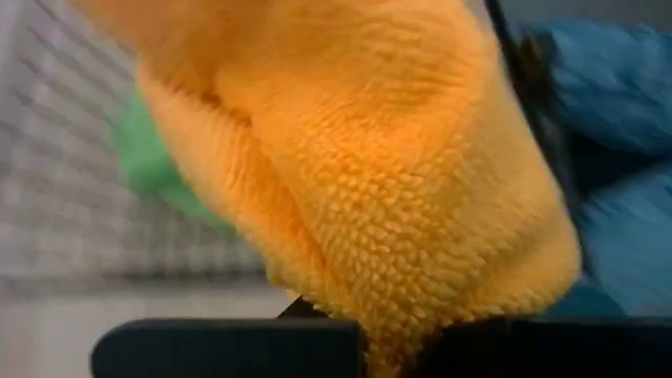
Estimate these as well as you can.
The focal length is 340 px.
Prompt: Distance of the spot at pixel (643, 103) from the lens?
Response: That's 15.7 in.

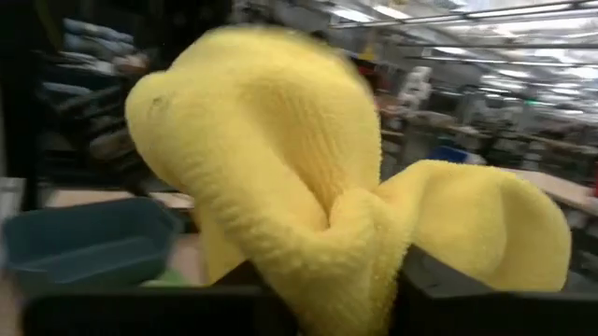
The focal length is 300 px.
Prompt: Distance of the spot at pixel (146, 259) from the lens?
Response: That's 16.8 in.

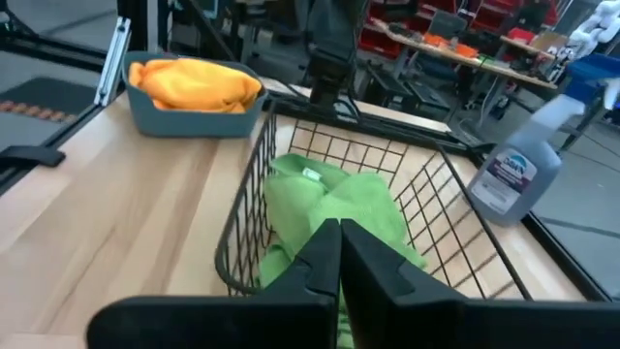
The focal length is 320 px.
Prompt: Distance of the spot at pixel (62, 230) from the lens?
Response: That's 11.7 in.

